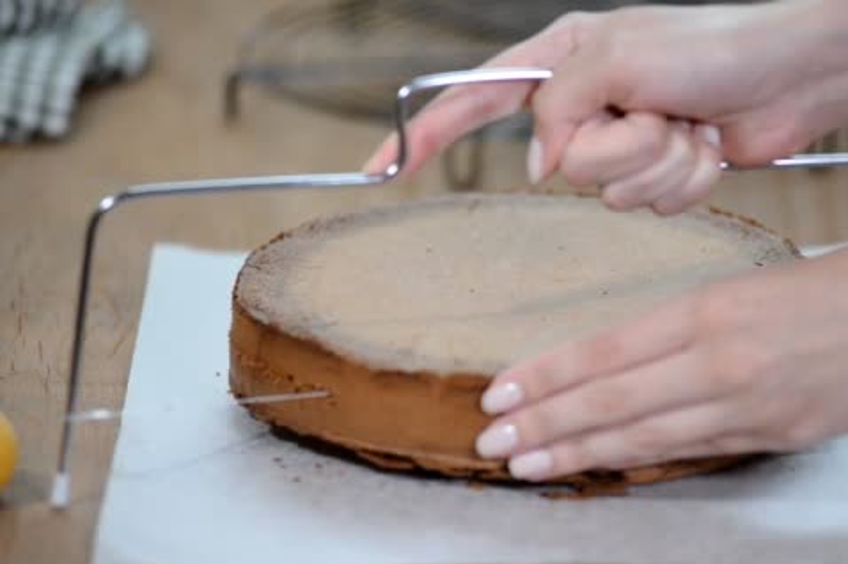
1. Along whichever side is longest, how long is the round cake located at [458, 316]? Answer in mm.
Best guess, 211 mm.
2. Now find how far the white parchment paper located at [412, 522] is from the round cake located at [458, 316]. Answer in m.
Straight line: 0.083 m.
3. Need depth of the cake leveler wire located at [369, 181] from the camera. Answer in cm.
Looks like 87.6 cm.
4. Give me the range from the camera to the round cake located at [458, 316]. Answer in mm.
Close to 919 mm.
